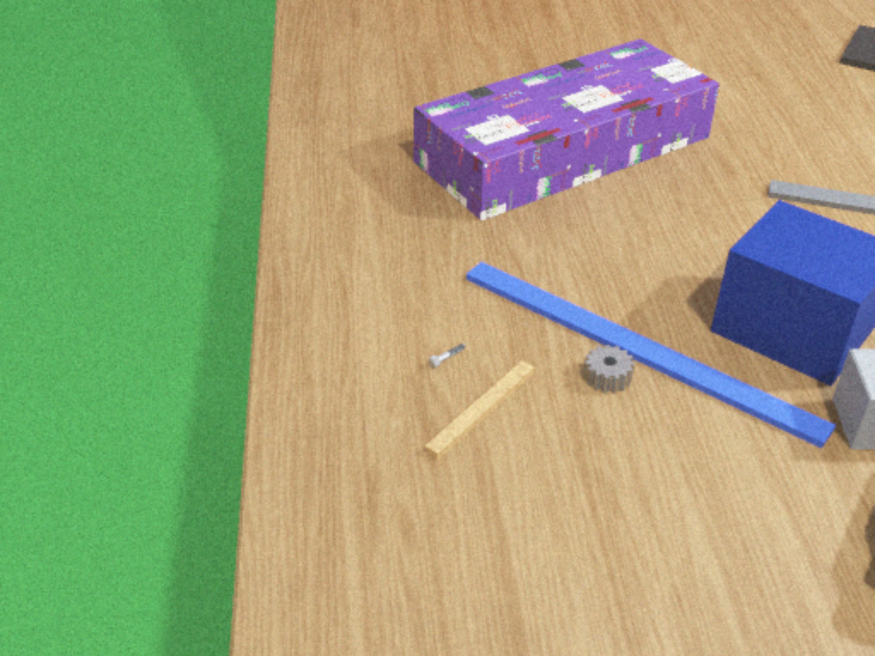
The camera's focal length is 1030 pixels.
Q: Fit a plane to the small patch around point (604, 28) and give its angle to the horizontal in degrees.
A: 0
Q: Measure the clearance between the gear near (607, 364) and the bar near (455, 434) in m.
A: 0.028
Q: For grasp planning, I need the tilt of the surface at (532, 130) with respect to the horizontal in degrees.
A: 0
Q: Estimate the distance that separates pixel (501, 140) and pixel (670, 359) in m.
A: 0.197
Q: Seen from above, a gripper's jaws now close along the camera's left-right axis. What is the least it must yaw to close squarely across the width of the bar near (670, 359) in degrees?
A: 52
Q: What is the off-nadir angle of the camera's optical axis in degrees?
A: 49
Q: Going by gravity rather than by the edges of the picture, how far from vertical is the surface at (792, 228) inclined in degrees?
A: 90
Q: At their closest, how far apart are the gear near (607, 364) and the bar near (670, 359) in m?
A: 0.008
